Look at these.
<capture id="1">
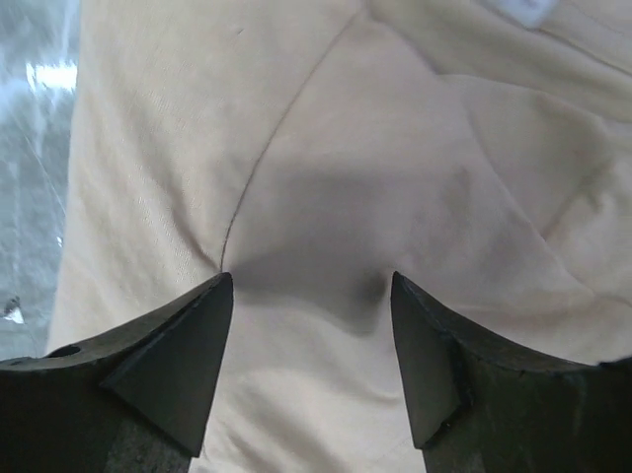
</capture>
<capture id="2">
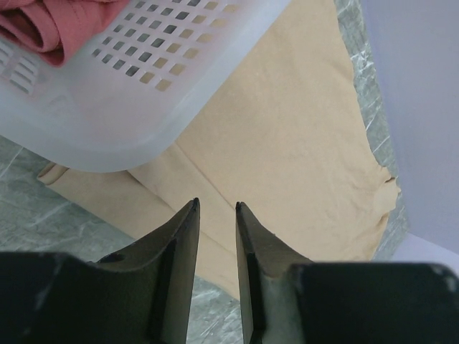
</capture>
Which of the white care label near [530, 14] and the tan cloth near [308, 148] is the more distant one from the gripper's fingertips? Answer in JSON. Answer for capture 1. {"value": "white care label"}
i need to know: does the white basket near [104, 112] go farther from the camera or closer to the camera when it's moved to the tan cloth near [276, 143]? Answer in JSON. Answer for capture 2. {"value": "farther"}
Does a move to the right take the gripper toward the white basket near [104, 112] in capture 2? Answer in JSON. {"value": false}
